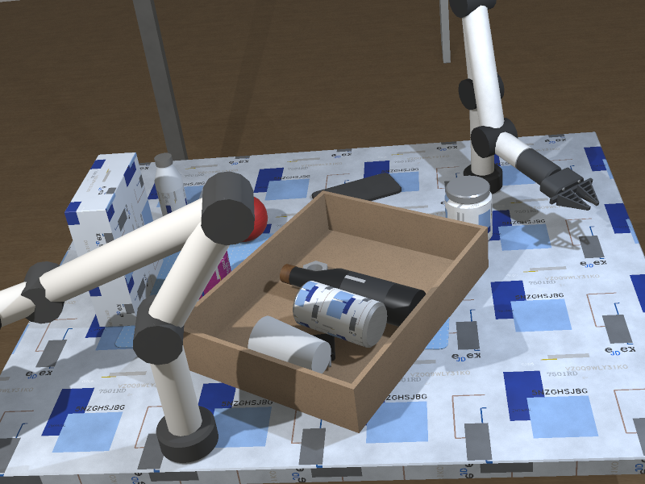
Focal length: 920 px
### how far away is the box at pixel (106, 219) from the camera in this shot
1.31 meters

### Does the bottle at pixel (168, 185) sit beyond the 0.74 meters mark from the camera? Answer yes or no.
Yes

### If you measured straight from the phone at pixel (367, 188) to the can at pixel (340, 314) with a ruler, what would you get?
0.45 meters

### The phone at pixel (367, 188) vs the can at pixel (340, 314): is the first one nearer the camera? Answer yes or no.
No

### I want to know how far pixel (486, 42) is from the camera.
1.47 meters

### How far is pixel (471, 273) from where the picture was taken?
1.38 meters

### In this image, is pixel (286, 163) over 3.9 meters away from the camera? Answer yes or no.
No

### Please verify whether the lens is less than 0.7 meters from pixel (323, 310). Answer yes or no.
No

